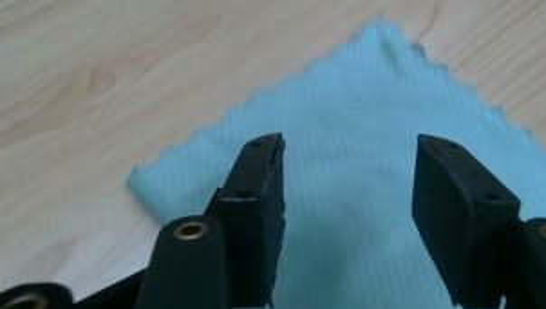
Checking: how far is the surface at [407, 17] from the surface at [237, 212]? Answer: 144 millimeters
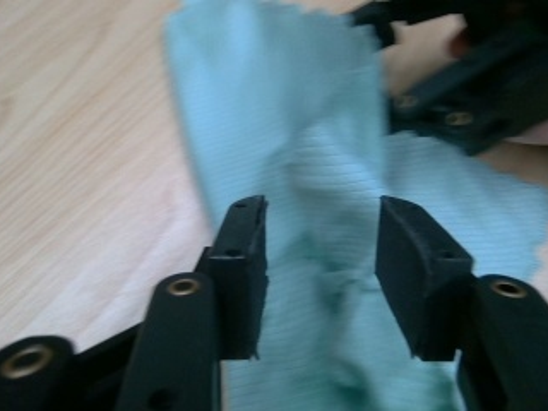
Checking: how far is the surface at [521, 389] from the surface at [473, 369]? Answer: 18 millimeters
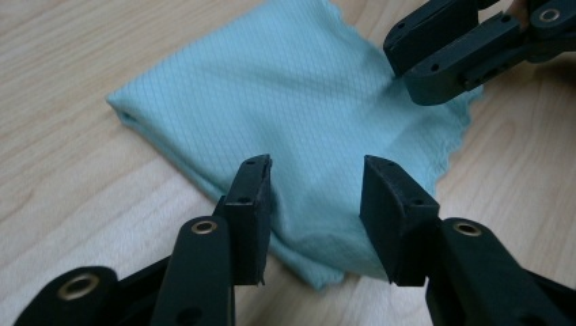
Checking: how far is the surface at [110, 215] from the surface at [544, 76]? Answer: 248 millimeters
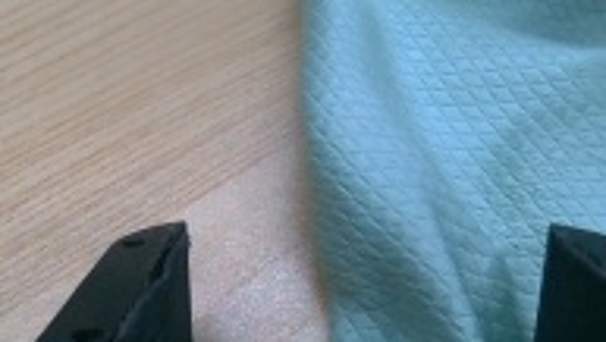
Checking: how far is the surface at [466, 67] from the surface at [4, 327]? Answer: 91 millimeters
